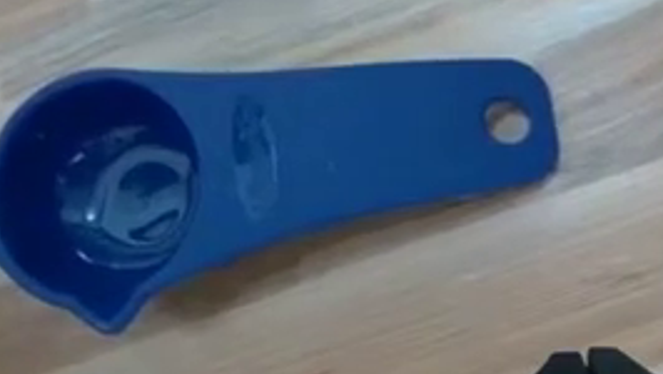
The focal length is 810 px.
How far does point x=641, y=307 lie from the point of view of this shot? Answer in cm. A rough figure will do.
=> 17 centimeters
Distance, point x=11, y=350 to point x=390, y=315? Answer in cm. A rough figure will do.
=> 10 centimeters
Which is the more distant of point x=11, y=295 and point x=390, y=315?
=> Point x=11, y=295
